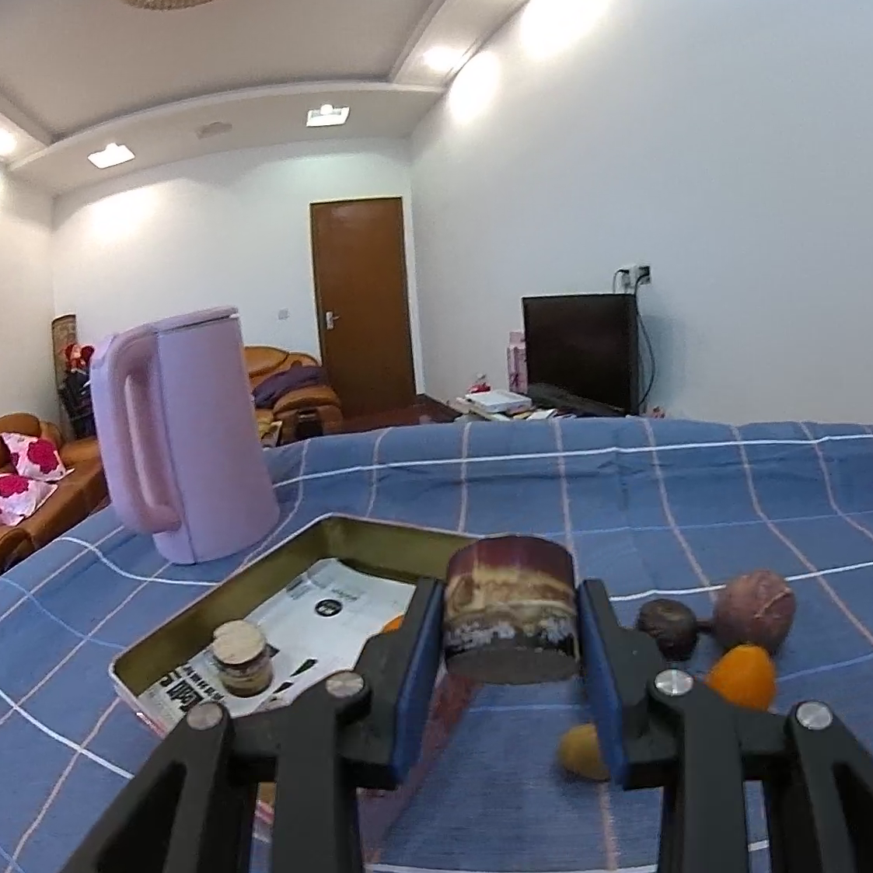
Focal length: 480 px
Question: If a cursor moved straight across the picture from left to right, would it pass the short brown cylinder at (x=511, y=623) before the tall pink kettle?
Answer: no

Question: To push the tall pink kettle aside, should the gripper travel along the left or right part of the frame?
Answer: left

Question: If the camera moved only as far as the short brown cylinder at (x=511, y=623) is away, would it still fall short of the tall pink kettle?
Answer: yes

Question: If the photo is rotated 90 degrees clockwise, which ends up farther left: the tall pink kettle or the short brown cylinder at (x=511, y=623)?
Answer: the short brown cylinder

